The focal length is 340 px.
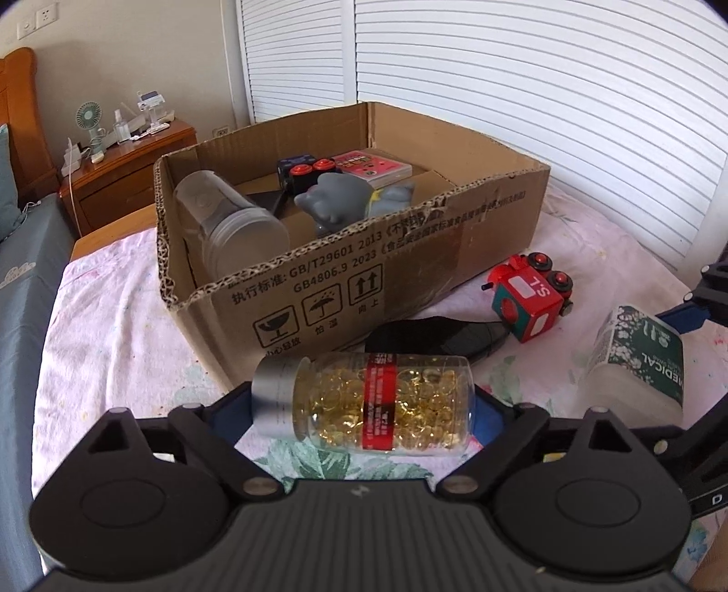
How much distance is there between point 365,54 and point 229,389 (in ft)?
2.447

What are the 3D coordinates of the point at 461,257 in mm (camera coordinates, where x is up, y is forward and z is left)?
(30, 199, -62)

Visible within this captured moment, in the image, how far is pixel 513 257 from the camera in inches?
8.25

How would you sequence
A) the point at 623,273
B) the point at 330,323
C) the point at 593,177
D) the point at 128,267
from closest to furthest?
the point at 330,323 < the point at 623,273 < the point at 128,267 < the point at 593,177

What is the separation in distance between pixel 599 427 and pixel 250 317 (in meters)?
0.135

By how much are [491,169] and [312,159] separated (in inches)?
6.33

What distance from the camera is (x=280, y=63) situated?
889 millimetres

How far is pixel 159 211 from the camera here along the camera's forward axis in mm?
180

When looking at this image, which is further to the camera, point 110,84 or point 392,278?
point 110,84

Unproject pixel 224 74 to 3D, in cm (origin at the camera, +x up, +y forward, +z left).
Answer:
(97.4, 109.2, 56.6)

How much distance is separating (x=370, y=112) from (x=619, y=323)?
344 millimetres

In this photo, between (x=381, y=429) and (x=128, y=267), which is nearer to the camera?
(x=381, y=429)

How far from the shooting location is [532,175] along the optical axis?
19.0cm

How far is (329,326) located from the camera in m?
0.171

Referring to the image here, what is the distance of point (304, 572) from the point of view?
38 millimetres

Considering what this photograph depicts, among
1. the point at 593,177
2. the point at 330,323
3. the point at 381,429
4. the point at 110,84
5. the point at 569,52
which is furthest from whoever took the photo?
the point at 110,84

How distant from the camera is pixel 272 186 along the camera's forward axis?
1.059 ft

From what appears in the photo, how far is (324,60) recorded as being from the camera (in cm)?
72.5

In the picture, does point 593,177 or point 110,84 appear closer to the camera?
point 593,177

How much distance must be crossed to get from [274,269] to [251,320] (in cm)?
2.5

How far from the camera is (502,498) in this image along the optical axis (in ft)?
0.173

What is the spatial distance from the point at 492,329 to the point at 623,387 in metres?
0.085

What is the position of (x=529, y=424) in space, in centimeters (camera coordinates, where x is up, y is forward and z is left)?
(-3.3, 8.1, -4.7)
